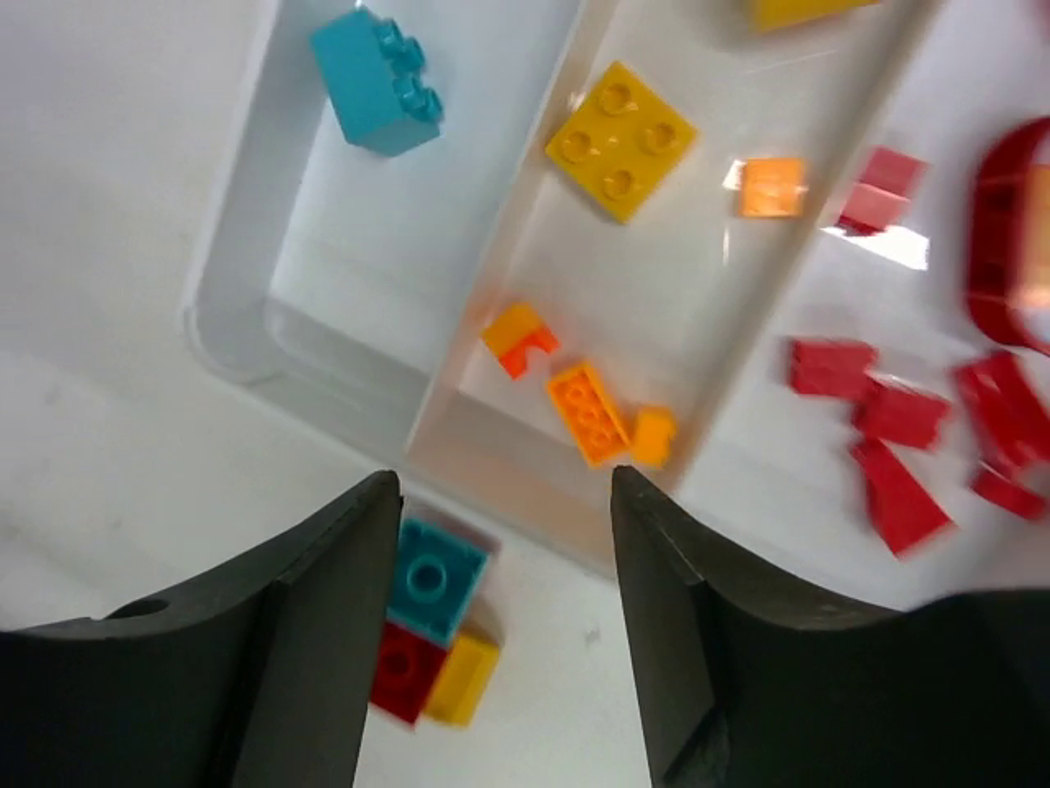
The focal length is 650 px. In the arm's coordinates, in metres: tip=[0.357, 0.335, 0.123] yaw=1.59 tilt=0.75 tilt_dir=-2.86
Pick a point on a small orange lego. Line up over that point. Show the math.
Small orange lego: pixel (581, 401)
Going straight down, the gripper lands at: (562, 426)
Offset right in the picture ≈ 0.006 m
Offset up in the picture ≈ 0.009 m
Picture right, in the arm's axes = (cos(yaw), sin(yaw)) = (cos(1.59), sin(1.59)) = (-0.019, 1.000)
Picture up, in the arm's axes = (-sin(yaw), cos(yaw)) = (-1.000, -0.019)
Move = offset right × picture right + offset up × picture up = 0.006 × (-0.019, 1.000) + 0.009 × (-1.000, -0.019) = (-0.009, 0.006) m
Goal = tip + move = (0.357, 0.335) + (-0.009, 0.006) = (0.348, 0.341) m
Distance to move = √((-0.009)² + 0.006²) = 0.011 m
Lined up to begin with (within 0.02 m)? 0.011 < 0.02, so yes
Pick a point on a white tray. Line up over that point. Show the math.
White tray: pixel (351, 278)
Going straight down, the gripper lands at: (562, 426)
Offset right in the picture ≈ -0.076 m
Offset up in the picture ≈ 0.049 m
Picture right, in the arm's axes = (cos(yaw), sin(yaw)) = (cos(1.59), sin(1.59)) = (-0.019, 1.000)
Picture up, in the arm's axes = (-sin(yaw), cos(yaw)) = (-1.000, -0.019)
Move = offset right × picture right + offset up × picture up = -0.076 × (-0.019, 1.000) + 0.049 × (-1.000, -0.019) = (-0.048, -0.077) m
Goal = tip + move = (0.357, 0.335) + (-0.048, -0.077) = (0.309, 0.258) m
Distance to move = √((-0.048)² + (-0.077)²) = 0.091 m
Lined up to begin with (within 0.02 m)? 0.091 ≥ 0.02, so no
